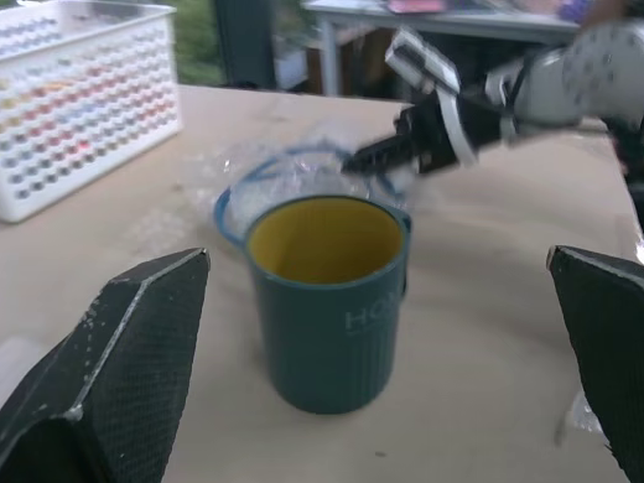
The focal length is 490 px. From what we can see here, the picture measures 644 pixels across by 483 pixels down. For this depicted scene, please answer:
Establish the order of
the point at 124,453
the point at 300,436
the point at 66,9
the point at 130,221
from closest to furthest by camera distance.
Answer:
the point at 124,453 → the point at 300,436 → the point at 130,221 → the point at 66,9

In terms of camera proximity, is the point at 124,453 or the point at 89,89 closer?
the point at 124,453

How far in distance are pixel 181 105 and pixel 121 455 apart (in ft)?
2.18

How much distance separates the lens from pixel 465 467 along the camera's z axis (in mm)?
228

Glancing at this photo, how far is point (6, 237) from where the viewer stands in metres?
0.42

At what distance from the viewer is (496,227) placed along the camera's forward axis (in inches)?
15.26

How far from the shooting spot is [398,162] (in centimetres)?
40.3

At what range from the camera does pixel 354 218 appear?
10.91 inches

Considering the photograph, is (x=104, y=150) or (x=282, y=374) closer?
(x=282, y=374)

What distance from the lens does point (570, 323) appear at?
8.9cm

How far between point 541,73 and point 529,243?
12.5 centimetres

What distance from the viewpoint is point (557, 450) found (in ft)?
0.76

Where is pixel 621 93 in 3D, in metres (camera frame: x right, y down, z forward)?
(0.194, -0.096, 0.305)

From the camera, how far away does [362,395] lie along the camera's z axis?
25.6 centimetres

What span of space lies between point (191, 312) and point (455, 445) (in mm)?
194

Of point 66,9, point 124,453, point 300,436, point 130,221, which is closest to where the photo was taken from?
point 124,453

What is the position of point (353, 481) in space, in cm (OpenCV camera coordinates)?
(1.5, 11.2, 22.8)

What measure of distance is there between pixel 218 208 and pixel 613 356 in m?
0.37

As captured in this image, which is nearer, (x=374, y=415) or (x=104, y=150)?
(x=374, y=415)

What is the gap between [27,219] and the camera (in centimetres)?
43.9

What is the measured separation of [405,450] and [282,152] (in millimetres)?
347

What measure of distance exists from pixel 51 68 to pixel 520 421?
0.46 meters

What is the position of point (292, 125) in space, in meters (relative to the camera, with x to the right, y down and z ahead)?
(-0.035, -0.140, 0.590)
